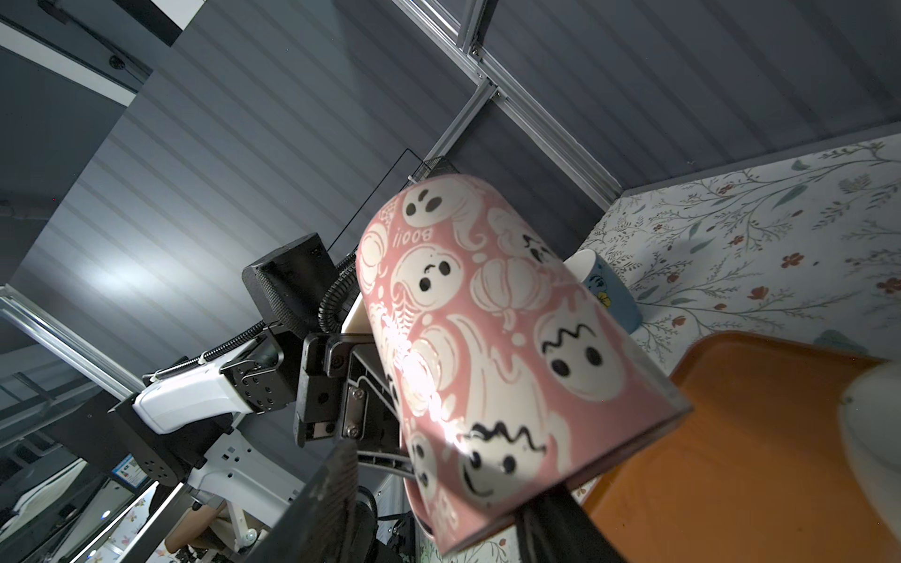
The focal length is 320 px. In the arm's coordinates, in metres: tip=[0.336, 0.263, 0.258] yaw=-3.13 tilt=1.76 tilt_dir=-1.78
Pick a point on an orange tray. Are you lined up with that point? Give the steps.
Orange tray: at (743, 489)
Going straight down, the gripper lands: below the picture
Offset right in the picture ~ 0.061 m
Offset up in the picture ~ 0.112 m
Picture right, in the arm's axes = (cos(yaw), sin(yaw)) = (cos(-3.13), sin(-3.13)) = (-1.000, -0.012)
Picture up, in the arm's axes = (-sin(yaw), cos(yaw)) = (0.012, -1.000)
Move = offset right * picture right + offset up * picture up = 0.061 * (-1.000, -0.012) + 0.112 * (0.012, -1.000) = (-0.060, -0.113) m
Goal = tip + move = (0.336, 0.263) + (-0.060, -0.113) = (0.276, 0.150) m
Length of the move = sqrt((-0.060)**2 + (-0.113)**2) = 0.128 m
Lined up (within 0.02 m)? 0.128 >= 0.02, so no
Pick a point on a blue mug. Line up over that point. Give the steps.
Blue mug: at (586, 264)
Going straight down, the gripper lands: below the picture
Offset right in the picture ~ 0.134 m
Offset up in the picture ~ 0.307 m
Picture right, in the arm's axes = (cos(yaw), sin(yaw)) = (cos(-3.13), sin(-3.13)) = (-1.000, -0.012)
Picture up, in the arm's axes = (-sin(yaw), cos(yaw)) = (0.012, -1.000)
Move = offset right * picture right + offset up * picture up = 0.134 * (-1.000, -0.012) + 0.307 * (0.012, -1.000) = (-0.130, -0.309) m
Goal = tip + move = (0.336, 0.263) + (-0.130, -0.309) = (0.206, -0.046) m
Length of the move = sqrt((-0.130)**2 + (-0.309)**2) = 0.335 m
Lined up to begin with (within 0.02 m)? 0.335 >= 0.02, so no
